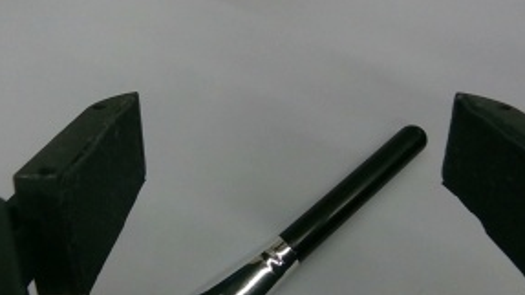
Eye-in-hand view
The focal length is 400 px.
dist the thin black rod at (321, 222) to the silver ferrule at (280, 259)? In meters, please. A rough figure will do. Digits only. Answer: 0.02
How wide is the thin black rod at (321, 222), so I know how far to open the claw? In meters, please. A rough figure will do. Digits only. Answer: 0.01
